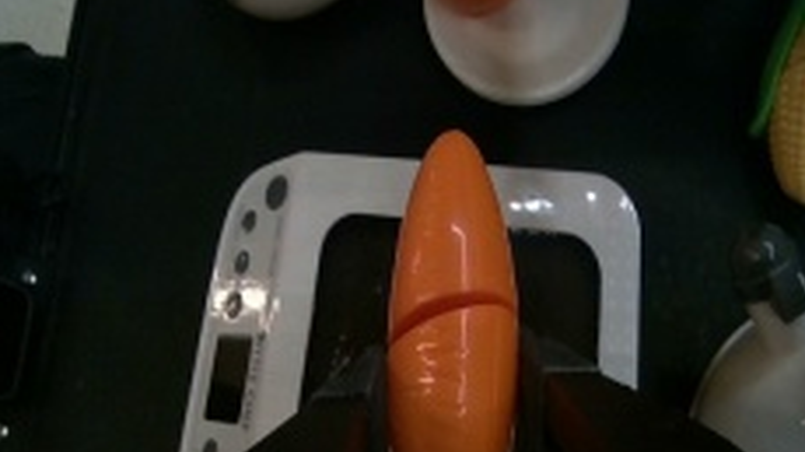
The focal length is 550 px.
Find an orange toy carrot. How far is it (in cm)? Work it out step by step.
Position in the image: (453, 306)
Endpoints: (390, 315), (516, 315)
Size in the image = 516 - 390 = 126 px
True size ≈ 3.2 cm
Depth = focal length * true size / size in the image = 550 * 3.2 / 126 = 14.0 cm
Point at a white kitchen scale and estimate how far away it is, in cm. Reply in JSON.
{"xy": [260, 310], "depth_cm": 24.1}
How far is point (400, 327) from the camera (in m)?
0.139
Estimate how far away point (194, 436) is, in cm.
23.8
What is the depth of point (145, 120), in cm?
30.7
